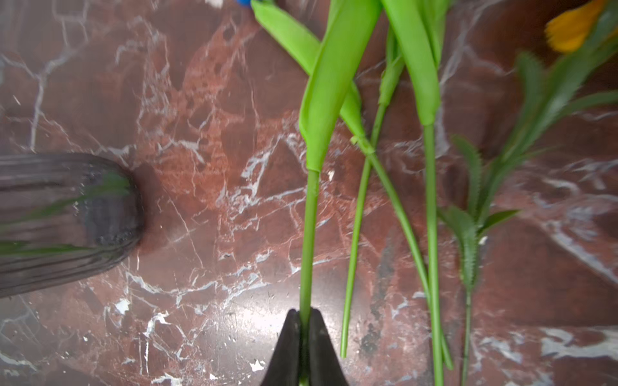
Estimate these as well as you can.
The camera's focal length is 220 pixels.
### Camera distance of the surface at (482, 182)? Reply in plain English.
That's 124 millimeters.

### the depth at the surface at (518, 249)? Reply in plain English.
Its depth is about 131 millimeters.

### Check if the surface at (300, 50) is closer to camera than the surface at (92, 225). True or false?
True

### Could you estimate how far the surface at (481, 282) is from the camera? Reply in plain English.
Maybe 137 millimeters.

